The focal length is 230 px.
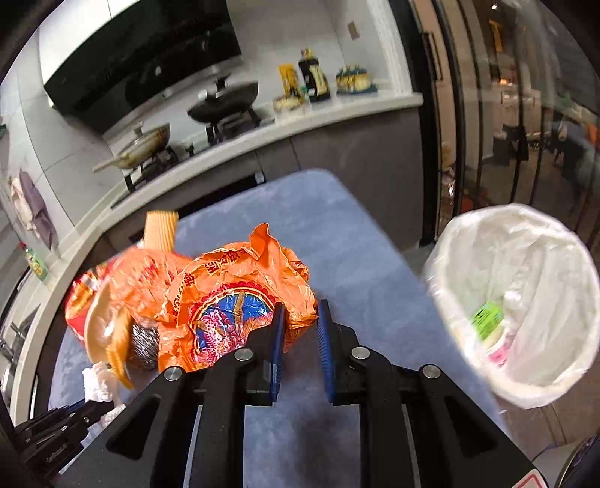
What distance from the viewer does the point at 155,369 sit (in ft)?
0.651

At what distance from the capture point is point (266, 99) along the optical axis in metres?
1.023

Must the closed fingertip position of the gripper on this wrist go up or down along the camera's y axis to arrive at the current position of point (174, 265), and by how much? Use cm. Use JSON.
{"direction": "up", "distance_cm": 2.2}

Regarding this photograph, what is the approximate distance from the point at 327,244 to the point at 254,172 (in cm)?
53.8

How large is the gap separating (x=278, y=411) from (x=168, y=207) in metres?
0.766

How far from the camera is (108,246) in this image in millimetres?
691

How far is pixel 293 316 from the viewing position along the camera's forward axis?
0.117 m

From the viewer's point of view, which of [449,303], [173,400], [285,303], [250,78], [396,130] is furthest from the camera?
[250,78]

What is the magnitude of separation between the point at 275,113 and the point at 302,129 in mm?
361

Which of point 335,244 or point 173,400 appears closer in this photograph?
point 173,400

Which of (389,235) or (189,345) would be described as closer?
(189,345)

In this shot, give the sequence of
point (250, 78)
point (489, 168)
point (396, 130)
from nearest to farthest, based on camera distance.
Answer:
point (489, 168) < point (396, 130) < point (250, 78)

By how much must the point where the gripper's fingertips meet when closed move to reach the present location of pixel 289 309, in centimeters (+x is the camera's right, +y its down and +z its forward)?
(-0.7, -0.7, -1.0)

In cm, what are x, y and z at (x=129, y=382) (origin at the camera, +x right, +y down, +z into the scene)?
(-17.0, 12.8, 15.6)

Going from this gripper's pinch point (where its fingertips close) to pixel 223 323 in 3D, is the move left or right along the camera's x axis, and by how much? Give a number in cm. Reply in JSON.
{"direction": "left", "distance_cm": 5.0}

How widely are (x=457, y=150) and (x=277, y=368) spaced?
880 mm

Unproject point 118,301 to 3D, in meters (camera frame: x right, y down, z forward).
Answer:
(-0.196, 0.053, 0.188)

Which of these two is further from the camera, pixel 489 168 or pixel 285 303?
pixel 489 168

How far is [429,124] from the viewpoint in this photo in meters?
0.722

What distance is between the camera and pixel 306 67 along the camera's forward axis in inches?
29.50

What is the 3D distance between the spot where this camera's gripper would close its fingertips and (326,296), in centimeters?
10.0

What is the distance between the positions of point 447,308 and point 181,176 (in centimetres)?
76.1

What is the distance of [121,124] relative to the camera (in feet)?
2.752

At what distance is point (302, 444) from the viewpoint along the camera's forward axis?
128 mm

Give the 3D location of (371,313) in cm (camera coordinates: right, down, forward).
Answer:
(6.3, 5.5, 19.8)

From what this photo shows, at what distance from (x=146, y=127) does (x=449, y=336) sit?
145.8 cm

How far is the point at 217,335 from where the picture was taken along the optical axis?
132 millimetres
